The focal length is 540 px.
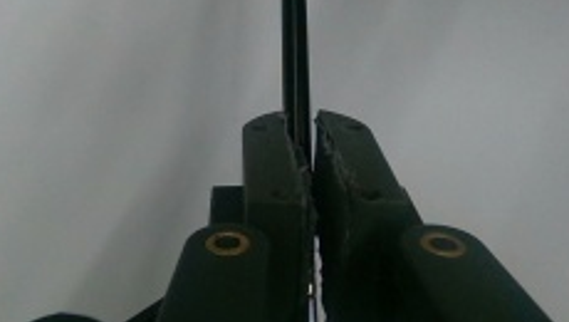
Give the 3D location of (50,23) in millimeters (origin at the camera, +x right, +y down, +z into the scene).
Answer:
(-78, -46, 172)

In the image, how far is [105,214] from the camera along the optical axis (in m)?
0.16

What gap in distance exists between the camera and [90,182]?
161 millimetres

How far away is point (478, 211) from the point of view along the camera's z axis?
0.550 ft

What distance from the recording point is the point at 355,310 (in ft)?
0.27

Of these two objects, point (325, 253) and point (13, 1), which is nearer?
point (325, 253)

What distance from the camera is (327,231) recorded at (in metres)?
0.09

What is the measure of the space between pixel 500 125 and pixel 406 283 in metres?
0.12

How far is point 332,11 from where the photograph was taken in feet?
0.59

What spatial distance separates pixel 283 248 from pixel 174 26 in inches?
4.63

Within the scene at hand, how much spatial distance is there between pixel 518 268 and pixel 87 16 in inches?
6.17

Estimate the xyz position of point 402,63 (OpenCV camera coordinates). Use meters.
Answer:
(0.038, -0.032, 0.178)

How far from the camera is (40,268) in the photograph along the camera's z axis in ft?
0.50

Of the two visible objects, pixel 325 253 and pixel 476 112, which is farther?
pixel 476 112

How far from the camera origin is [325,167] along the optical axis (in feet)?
0.30

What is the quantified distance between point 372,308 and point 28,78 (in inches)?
5.38

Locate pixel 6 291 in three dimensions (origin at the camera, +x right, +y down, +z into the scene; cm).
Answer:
(-8.0, 3.7, 15.1)

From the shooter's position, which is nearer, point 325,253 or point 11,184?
point 325,253

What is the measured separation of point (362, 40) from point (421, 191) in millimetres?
53

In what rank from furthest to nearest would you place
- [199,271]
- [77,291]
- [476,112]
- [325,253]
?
1. [476,112]
2. [77,291]
3. [325,253]
4. [199,271]

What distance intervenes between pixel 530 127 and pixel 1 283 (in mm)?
168

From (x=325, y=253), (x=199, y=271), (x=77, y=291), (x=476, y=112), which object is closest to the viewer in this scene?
(x=199, y=271)

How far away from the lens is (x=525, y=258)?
16.5 cm
